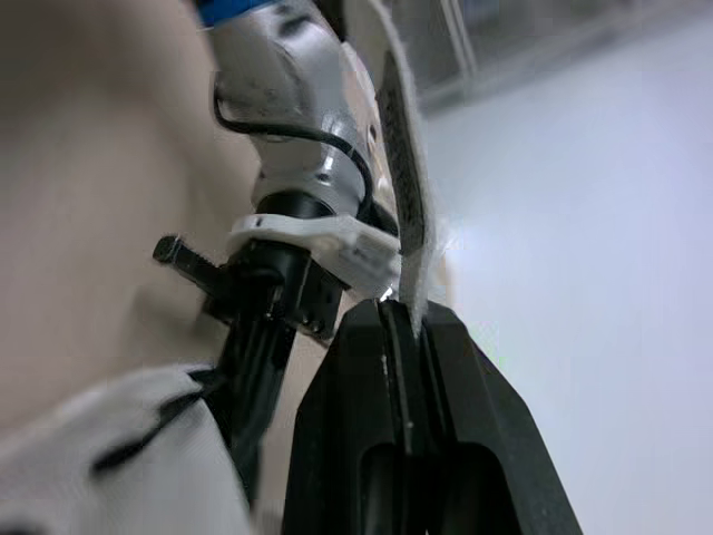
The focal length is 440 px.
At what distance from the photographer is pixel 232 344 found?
8.21 inches

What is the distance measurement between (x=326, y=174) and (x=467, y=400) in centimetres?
18.9

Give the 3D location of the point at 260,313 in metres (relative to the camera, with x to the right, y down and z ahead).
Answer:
(-0.047, 0.021, 0.209)

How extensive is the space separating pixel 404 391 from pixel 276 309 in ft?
0.483

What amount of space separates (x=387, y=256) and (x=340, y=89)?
0.334 feet

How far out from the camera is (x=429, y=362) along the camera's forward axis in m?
0.067

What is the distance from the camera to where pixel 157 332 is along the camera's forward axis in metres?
0.200

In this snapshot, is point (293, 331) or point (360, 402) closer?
point (360, 402)

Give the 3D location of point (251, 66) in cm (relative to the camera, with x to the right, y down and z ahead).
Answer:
(-5.4, -10.2, 21.9)

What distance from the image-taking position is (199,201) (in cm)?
24.5

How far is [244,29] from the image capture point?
0.688 ft

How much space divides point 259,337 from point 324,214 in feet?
0.235

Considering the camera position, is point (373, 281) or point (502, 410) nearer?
point (502, 410)

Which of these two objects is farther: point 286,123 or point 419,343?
point 286,123

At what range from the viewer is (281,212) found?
0.227m

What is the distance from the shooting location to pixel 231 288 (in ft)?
0.698

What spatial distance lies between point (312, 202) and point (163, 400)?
0.388 ft

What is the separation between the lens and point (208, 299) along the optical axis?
235mm

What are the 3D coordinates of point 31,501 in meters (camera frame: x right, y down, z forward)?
(-0.091, 0.065, 0.121)

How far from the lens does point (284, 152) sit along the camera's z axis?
236 millimetres

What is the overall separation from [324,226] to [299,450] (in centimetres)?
14.9
